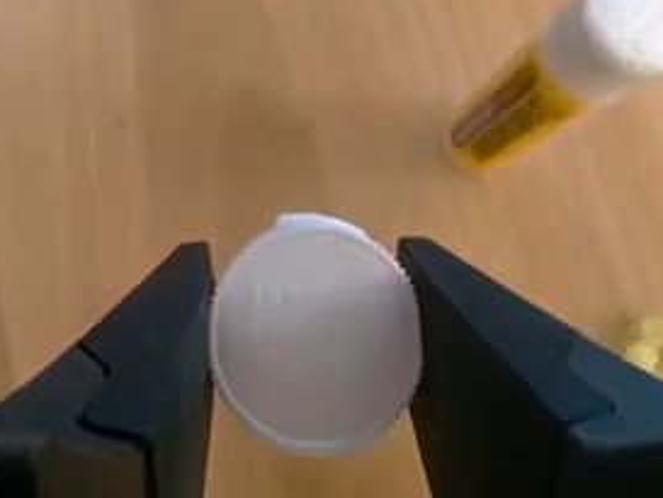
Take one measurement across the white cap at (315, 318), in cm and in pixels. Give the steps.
True size ~ 2.8 cm
Opposite edges: (315, 214), (315, 453)
Apparent size = 453 - 214 = 239 px
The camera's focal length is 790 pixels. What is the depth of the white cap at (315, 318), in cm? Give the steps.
Distance from the camera = focal length * true size / apparent size = 790 * 2.8 / 239 = 9.3 cm
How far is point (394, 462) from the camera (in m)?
0.170
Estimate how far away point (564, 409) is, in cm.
6.2
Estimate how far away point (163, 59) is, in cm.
19.0
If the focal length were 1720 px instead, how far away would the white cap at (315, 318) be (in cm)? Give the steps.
Distance from the camera = focal length * true size / apparent size = 1720 * 2.8 / 239 = 20.2 cm
